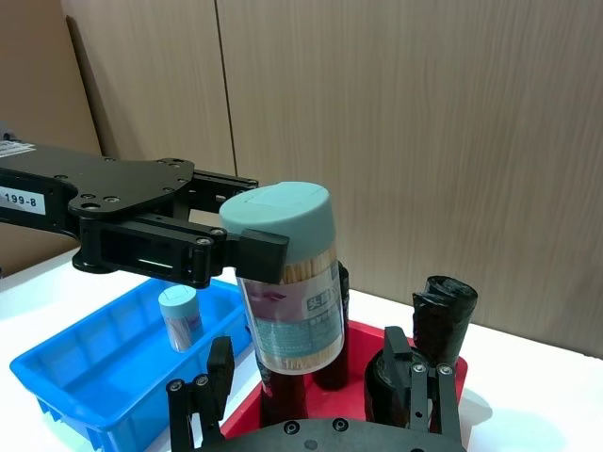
The depth gap between the spot at (x=462, y=366) and the farther spot at (x=358, y=377) is 7.8cm.
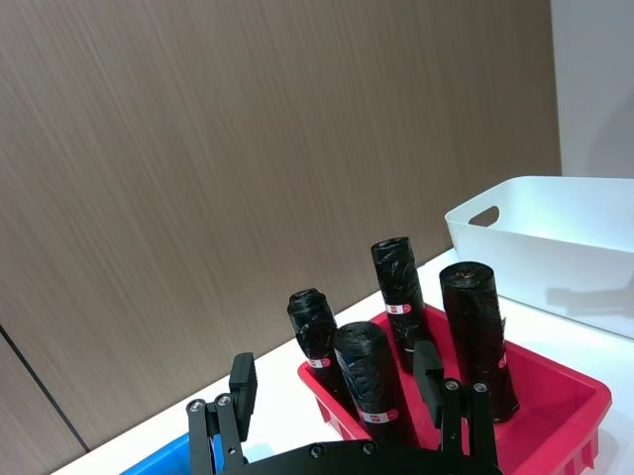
The depth gap between the spot at (x=341, y=345) and the farther spot at (x=295, y=433) is 14.7cm.
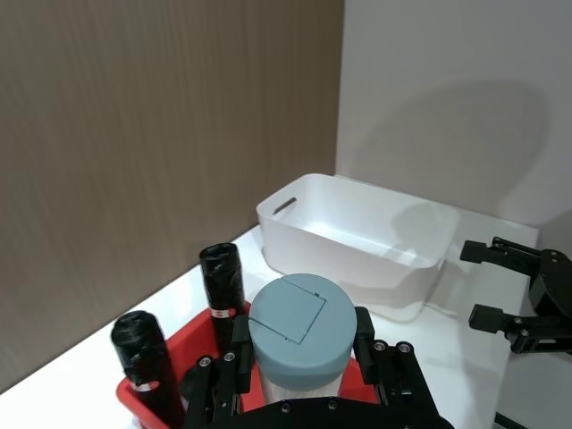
The depth gap between the spot at (x=113, y=88) and the farther spot at (x=532, y=30) is 17.7cm.
